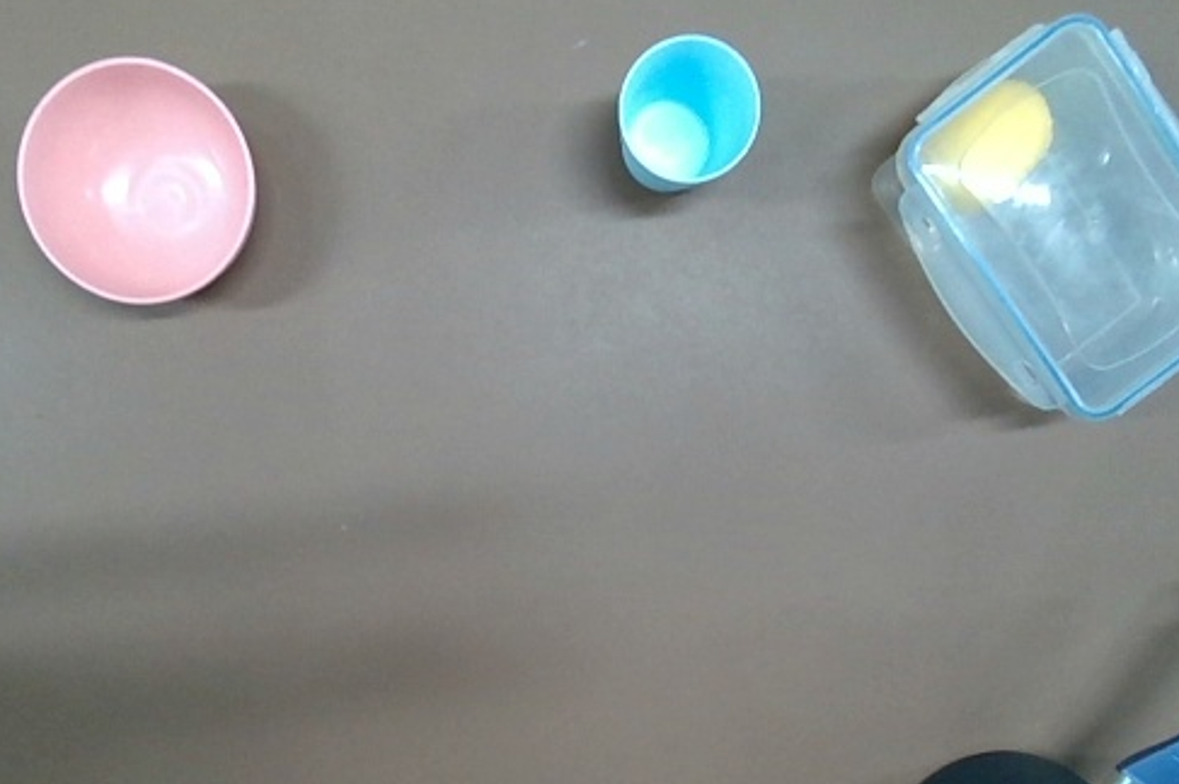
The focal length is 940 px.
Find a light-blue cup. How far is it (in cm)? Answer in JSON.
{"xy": [688, 107], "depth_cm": 57.0}
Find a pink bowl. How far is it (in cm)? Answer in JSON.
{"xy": [134, 156], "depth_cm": 56.4}
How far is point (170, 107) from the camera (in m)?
0.548
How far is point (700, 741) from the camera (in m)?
0.640
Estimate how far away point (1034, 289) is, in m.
0.541
